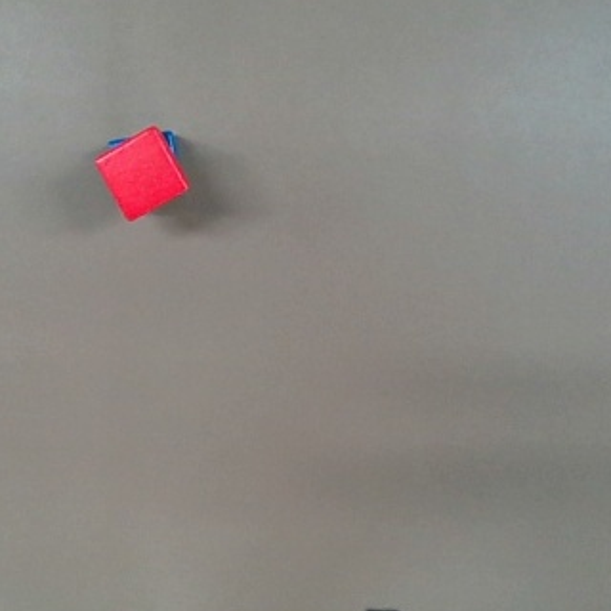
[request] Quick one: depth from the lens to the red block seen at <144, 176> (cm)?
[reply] about 51.5 cm
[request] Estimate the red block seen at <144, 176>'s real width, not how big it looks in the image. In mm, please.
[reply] about 51 mm
